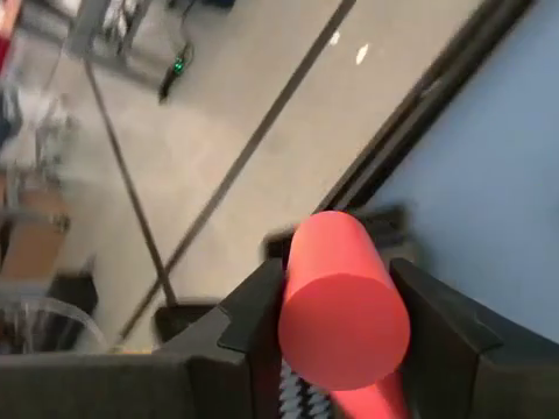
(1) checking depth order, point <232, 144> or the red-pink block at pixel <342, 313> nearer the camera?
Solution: red-pink block at pixel <342, 313>
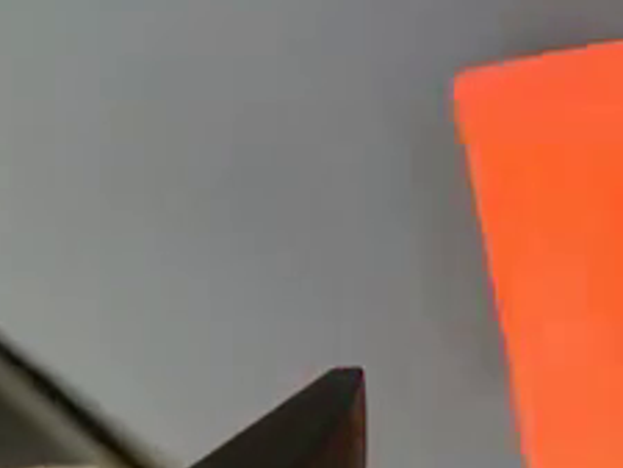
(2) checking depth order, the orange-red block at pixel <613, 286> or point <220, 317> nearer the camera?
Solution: orange-red block at pixel <613, 286>
